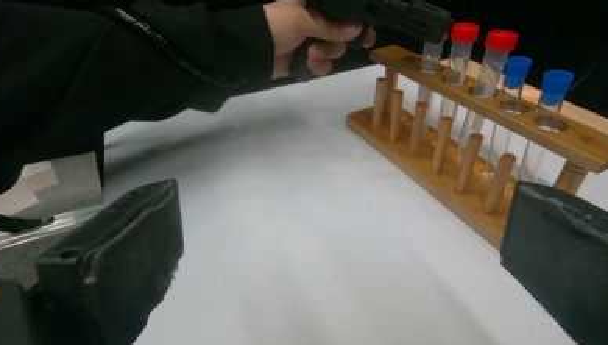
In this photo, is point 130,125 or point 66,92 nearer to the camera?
point 66,92

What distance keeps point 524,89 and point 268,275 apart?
48.5 centimetres

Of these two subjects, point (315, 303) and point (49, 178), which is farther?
point (49, 178)

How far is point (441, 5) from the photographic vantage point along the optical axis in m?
1.355

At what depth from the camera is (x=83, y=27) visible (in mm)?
268

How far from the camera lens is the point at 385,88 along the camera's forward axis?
349 millimetres

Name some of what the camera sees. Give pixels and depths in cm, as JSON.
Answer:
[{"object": "rack", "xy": [476, 199], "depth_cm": 28.6}]

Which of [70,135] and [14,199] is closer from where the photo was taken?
[70,135]

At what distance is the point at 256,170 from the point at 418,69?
0.192 meters

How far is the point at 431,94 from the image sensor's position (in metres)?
0.331

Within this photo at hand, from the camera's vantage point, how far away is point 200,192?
0.338 meters

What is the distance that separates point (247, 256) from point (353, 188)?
121mm

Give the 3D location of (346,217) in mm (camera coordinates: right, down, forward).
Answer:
(38, 40, 299)

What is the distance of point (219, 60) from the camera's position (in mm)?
309

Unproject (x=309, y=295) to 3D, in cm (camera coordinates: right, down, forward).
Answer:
(0.4, 8.8, 24.2)

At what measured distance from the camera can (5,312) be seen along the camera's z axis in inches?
1.99

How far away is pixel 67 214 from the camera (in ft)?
4.136

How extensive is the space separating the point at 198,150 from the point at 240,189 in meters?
0.094
